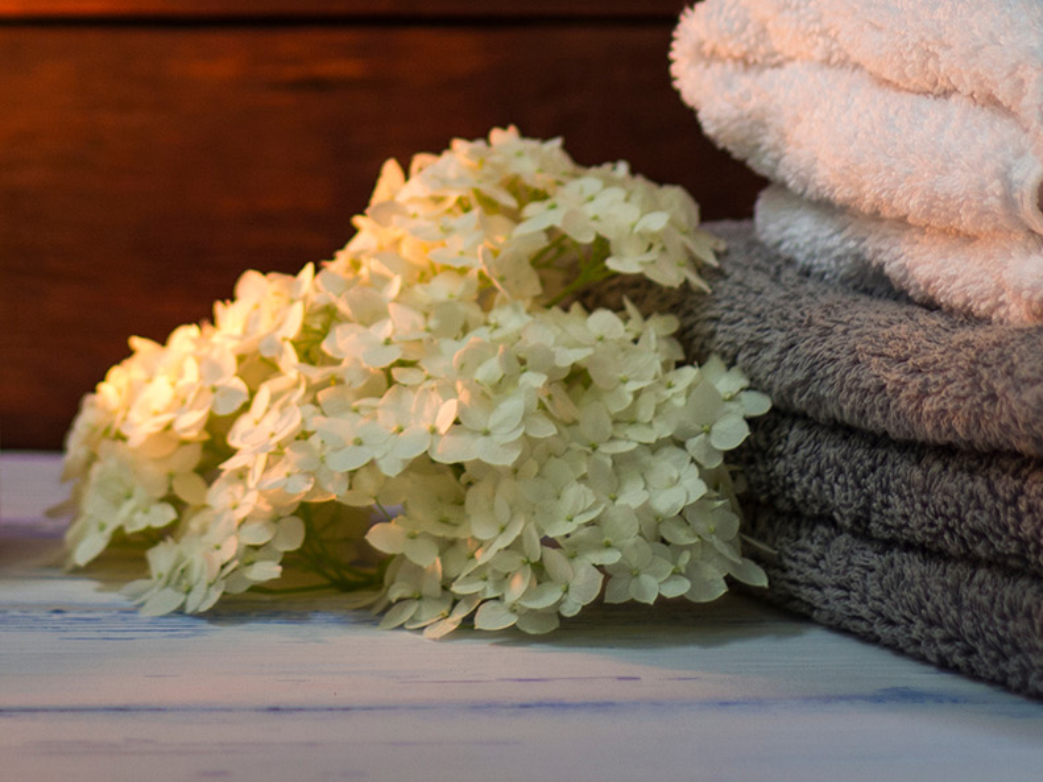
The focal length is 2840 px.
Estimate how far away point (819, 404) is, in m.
0.491
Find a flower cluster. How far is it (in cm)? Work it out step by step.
Position in the image: (435, 412)
Opposite edges: (71, 485), (731, 369)
Size in the image = √((731 - 71)² + (485 - 369)²) = 670 px
Real size ≈ 12.0 cm
Distance from the camera = focal length · real size / size in the image = 2840 · 12.0 / 670 = 50.9 cm
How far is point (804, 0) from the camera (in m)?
0.527
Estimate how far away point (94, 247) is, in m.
0.647
